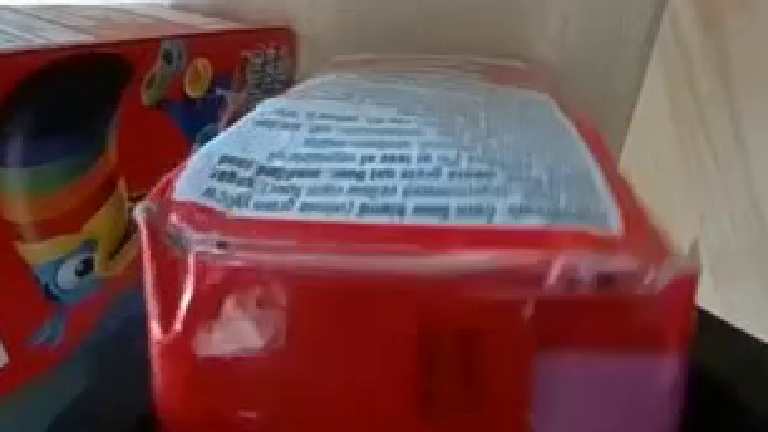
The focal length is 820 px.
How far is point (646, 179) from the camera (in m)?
0.305
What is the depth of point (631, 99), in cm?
16.4
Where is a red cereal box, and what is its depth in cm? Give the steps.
Position in the image: (422, 285)
Endpoints: (149, 326), (691, 326)
Size in the image = 691 − 149 = 542 px
Real size ≈ 4.1 cm
Distance = focal length × real size ÷ size in the image = 820 × 4.1 ÷ 542 = 6.2 cm
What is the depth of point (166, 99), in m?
0.158
